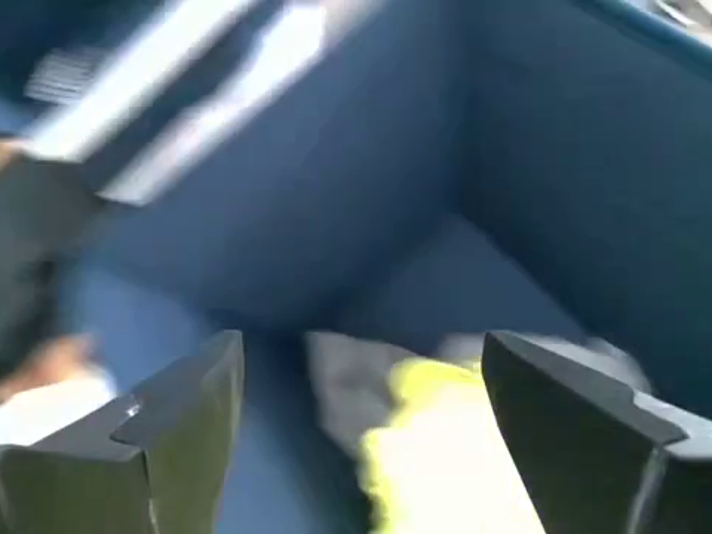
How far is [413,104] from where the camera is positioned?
0.990 ft

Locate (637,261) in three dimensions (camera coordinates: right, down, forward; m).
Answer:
(0.174, -0.003, 0.308)

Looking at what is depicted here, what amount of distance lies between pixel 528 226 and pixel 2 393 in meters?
0.513

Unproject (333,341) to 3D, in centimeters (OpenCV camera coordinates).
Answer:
(-2.1, 6.8, 43.6)

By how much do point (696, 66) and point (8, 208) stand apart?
517mm

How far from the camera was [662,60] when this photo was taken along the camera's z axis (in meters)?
0.212

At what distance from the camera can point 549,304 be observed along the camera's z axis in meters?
0.431

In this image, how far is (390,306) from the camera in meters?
0.461

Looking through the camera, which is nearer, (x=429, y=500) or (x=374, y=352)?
(x=429, y=500)

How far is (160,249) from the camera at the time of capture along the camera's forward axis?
10.33 inches

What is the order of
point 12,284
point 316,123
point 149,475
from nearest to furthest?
point 149,475 < point 316,123 < point 12,284

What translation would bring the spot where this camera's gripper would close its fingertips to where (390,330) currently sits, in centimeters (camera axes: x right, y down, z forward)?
(2.8, 4.0, 34.2)

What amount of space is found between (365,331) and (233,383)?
36.2cm

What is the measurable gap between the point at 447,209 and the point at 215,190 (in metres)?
0.241

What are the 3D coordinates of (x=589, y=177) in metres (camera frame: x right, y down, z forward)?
(0.138, -0.053, 0.292)

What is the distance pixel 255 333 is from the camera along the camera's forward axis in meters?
0.381

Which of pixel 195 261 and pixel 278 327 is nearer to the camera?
pixel 195 261

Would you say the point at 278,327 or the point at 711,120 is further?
the point at 278,327

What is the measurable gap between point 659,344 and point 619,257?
76 mm

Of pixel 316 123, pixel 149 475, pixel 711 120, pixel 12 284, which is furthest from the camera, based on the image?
pixel 12 284

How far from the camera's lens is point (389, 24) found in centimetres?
24.6

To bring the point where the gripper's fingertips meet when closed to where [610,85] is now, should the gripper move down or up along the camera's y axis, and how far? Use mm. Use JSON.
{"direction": "up", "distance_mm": 107}

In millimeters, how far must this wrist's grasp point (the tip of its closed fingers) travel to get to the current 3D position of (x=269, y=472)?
190

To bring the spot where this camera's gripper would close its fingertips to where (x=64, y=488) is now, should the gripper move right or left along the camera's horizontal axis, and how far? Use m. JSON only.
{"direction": "left", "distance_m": 0.031}

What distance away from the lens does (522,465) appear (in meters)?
0.092

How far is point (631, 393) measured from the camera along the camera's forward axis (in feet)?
0.248

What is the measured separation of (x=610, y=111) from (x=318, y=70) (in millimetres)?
149
